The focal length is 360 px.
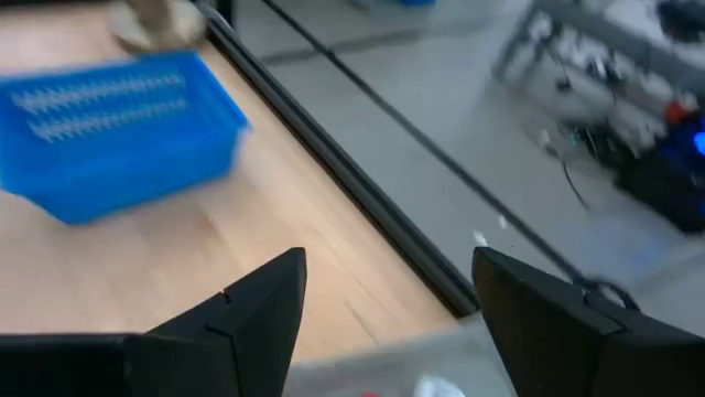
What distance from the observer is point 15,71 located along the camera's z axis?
0.328 meters

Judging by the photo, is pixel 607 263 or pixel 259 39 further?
pixel 259 39

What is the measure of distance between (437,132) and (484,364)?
1674 millimetres

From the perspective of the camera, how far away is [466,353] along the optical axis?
220 millimetres

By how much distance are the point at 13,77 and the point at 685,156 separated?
2.314 m

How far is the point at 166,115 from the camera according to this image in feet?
1.062

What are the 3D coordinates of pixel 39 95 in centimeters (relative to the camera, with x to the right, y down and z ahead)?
(-23.2, -7.7, 26.0)

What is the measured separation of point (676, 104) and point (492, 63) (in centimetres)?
103.1

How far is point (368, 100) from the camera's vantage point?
1.831 metres

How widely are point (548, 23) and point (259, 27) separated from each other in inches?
72.93

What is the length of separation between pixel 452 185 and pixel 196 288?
4.755ft

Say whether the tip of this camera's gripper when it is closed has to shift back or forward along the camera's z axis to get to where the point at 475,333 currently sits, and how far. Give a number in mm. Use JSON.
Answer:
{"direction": "forward", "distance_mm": 102}

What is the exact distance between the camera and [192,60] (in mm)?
309

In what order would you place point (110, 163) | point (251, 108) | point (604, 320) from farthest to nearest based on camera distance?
point (251, 108) → point (110, 163) → point (604, 320)

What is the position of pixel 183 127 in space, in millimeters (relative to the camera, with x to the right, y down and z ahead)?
(-155, -66, 323)

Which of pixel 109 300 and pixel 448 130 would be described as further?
pixel 448 130

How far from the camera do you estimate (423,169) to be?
63.26 inches

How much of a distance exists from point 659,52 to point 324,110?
177.8 centimetres

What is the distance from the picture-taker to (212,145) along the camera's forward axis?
10.19 inches

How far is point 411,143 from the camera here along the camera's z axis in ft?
5.572

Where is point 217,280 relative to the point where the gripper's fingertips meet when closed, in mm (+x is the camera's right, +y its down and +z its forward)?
(-106, 38, 139)

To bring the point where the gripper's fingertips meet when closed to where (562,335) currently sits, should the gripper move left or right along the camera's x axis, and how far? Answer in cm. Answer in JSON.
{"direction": "right", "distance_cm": 2.9}

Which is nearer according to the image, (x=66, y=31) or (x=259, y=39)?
(x=66, y=31)

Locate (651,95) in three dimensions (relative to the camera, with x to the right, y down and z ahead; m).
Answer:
(1.704, -0.597, 2.017)

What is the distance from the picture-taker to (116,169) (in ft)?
0.742

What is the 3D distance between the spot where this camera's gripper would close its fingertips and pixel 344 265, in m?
0.178

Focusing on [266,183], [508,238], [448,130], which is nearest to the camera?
[266,183]
